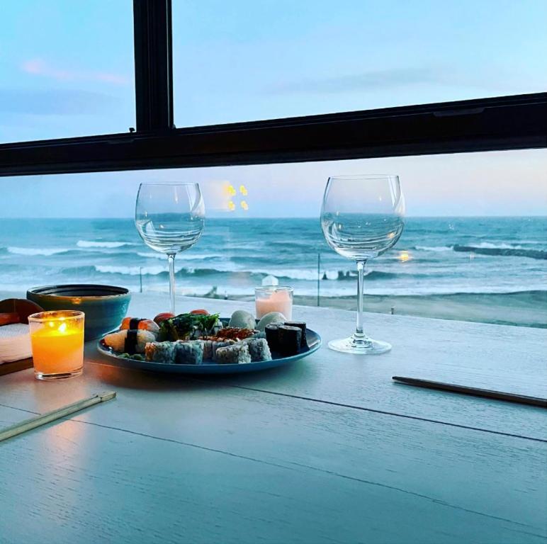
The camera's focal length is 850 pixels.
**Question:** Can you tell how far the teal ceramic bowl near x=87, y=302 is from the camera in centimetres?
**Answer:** 104.6 cm

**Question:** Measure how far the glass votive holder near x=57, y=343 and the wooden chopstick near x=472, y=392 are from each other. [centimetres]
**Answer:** 44.6 cm

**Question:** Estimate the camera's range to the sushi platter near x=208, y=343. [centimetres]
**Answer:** 95.5 cm

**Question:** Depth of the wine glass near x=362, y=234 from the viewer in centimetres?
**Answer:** 102.0 cm

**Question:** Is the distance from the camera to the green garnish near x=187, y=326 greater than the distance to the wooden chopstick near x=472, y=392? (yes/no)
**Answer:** Yes

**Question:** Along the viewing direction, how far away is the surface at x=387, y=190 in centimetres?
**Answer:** 101.4 cm

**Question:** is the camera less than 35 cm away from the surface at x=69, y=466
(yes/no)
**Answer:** No

